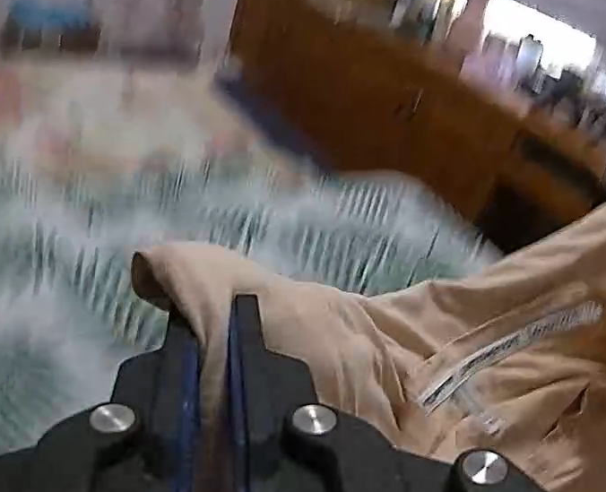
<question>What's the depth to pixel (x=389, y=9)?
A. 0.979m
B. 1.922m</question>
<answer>B</answer>
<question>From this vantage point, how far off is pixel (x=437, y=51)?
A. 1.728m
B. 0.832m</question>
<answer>A</answer>
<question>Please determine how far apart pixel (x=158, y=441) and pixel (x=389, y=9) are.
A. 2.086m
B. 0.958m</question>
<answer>A</answer>
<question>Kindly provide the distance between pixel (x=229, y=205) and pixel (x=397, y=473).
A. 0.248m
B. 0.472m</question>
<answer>B</answer>
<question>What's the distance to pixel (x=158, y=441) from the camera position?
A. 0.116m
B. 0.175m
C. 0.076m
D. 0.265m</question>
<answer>C</answer>
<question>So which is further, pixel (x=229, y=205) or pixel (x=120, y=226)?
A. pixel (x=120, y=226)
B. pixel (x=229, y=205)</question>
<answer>B</answer>
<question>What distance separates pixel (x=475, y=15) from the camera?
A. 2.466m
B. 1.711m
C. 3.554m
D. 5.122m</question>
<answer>B</answer>
